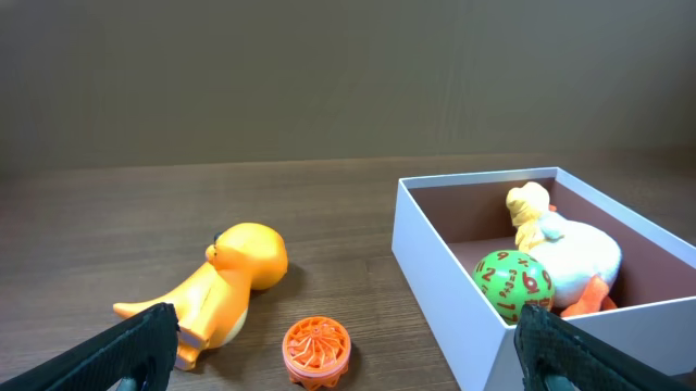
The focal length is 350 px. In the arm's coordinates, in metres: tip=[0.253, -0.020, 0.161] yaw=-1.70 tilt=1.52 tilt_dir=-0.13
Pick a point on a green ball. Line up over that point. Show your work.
Green ball: pixel (511, 277)
Where the gripper would land: below the image
Offset right in the image ≈ 0.133 m
Offset up in the image ≈ 0.147 m
Image right, in the arm's axes = (cos(yaw), sin(yaw)) = (cos(-1.70), sin(-1.70)) = (-0.129, -0.992)
Image up, in the arm's axes = (-sin(yaw), cos(yaw)) = (0.992, -0.129)
Move = offset right · image right + offset up · image up = 0.133 · (-0.129, -0.992) + 0.147 · (0.992, -0.129) = (0.129, -0.151) m
New position = tip + move = (0.253, -0.020) + (0.129, -0.151) = (0.382, -0.171) m
Distance to move = √(0.129² + (-0.151)²) = 0.199 m
Lined up already (within 0.02 m)? 0.199 ≥ 0.02, so no
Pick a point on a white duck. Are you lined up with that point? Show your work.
White duck: pixel (573, 249)
Where the gripper would land: below the image
Offset right in the image ≈ 0.200 m
Offset up in the image ≈ 0.178 m
Image right, in the arm's axes = (cos(yaw), sin(yaw)) = (cos(-1.70), sin(-1.70)) = (-0.129, -0.992)
Image up, in the arm's axes = (-sin(yaw), cos(yaw)) = (0.992, -0.129)
Move = offset right · image right + offset up · image up = 0.200 · (-0.129, -0.992) + 0.178 · (0.992, -0.129) = (0.151, -0.221) m
New position = tip + move = (0.253, -0.020) + (0.151, -0.221) = (0.404, -0.241) m
Distance to move = √(0.151² + (-0.221)²) = 0.268 m
Lined up (within 0.02 m)? 0.268 ≥ 0.02, so no
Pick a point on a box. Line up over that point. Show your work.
Box: pixel (452, 226)
Where the gripper would land: below the image
Offset right in the image ≈ 0.123 m
Offset up in the image ≈ 0.271 m
Image right, in the arm's axes = (cos(yaw), sin(yaw)) = (cos(-1.70), sin(-1.70)) = (-0.129, -0.992)
Image up, in the arm's axes = (-sin(yaw), cos(yaw)) = (0.992, -0.129)
Move = offset right · image right + offset up · image up = 0.123 · (-0.129, -0.992) + 0.271 · (0.992, -0.129) = (0.253, -0.157) m
New position = tip + move = (0.253, -0.020) + (0.253, -0.157) = (0.506, -0.177) m
Distance to move = √(0.253² + (-0.157)²) = 0.298 m
Lined up already (within 0.02 m)? 0.298 ≥ 0.02, so no
